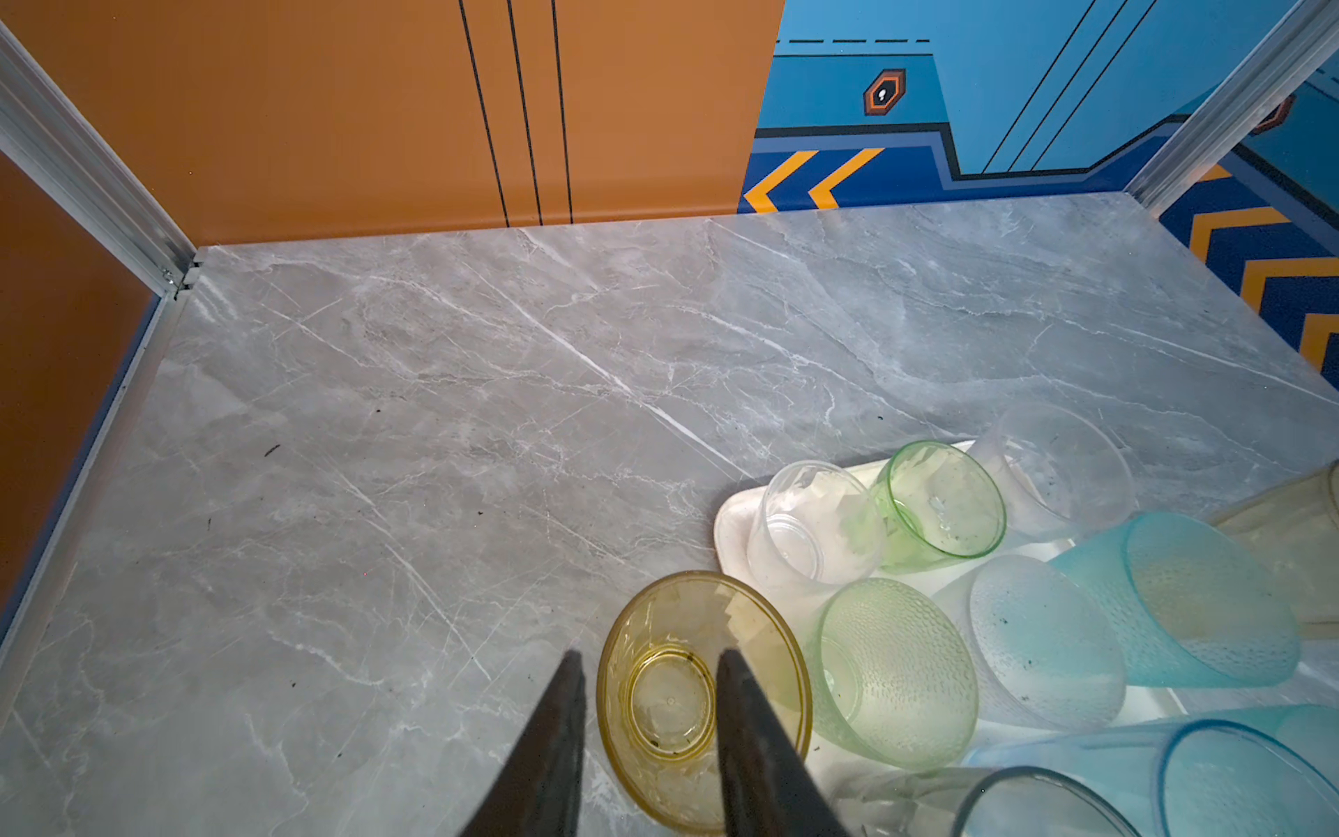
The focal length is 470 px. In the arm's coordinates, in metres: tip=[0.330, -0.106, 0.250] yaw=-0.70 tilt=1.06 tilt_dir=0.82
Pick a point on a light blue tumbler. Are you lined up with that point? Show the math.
Light blue tumbler: pixel (1206, 629)
Where the gripper would land if it went straight down: (628, 714)
Error right in the picture ~ 0.281 m
Error up in the picture ~ 0.030 m
Picture right, in the arm's axes = (cos(yaw), sin(yaw)) = (cos(-0.70), sin(-0.70)) = (0.765, -0.644)
Picture up, in the arm's axes = (-sin(yaw), cos(yaw)) = (0.644, 0.765)
Move = error right * picture right + error up * picture up = 0.281 * (0.765, -0.644) + 0.030 * (0.644, 0.765) = (0.234, -0.158) m
Goal = tip + move = (0.330, -0.106) + (0.234, -0.158) = (0.564, -0.264) m
Length of the move = sqrt(0.234**2 + (-0.158)**2) = 0.282 m
Lined up (within 0.02 m)? 0.282 >= 0.02, so no
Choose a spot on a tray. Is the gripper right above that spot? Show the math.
Tray: pixel (1151, 704)
Where the gripper would land if it went straight down: (628, 714)
Error right in the picture ~ 0.353 m
Error up in the picture ~ 0.008 m
Picture right, in the arm's axes = (cos(yaw), sin(yaw)) = (cos(-0.70), sin(-0.70)) = (0.765, -0.644)
Picture up, in the arm's axes = (-sin(yaw), cos(yaw)) = (0.644, 0.765)
Move = error right * picture right + error up * picture up = 0.353 * (0.765, -0.644) + 0.008 * (0.644, 0.765) = (0.275, -0.221) m
Goal = tip + move = (0.330, -0.106) + (0.275, -0.221) = (0.605, -0.327) m
Length of the move = sqrt(0.275**2 + (-0.221)**2) = 0.353 m
Lined up (within 0.02 m)? 0.353 >= 0.02, so no
